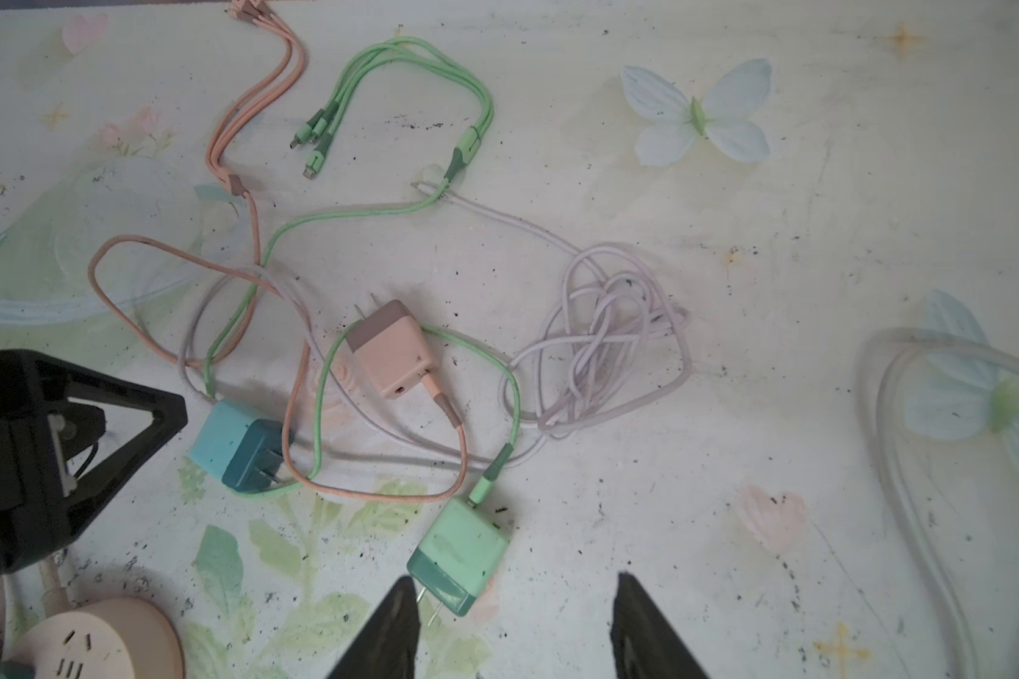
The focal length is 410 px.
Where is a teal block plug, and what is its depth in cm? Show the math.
Location: (455, 559)
Edges: (426, 534), (489, 577)
Apparent span = √((489 - 426)² + (577 - 534)²) = 76 px
True span ≈ 4.0 cm
Distance from the camera = focal length × true span / apparent span = 410 × 4.0 / 76 = 21.6 cm
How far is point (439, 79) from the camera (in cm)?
33.0
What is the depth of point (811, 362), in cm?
24.4
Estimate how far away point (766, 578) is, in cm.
22.2
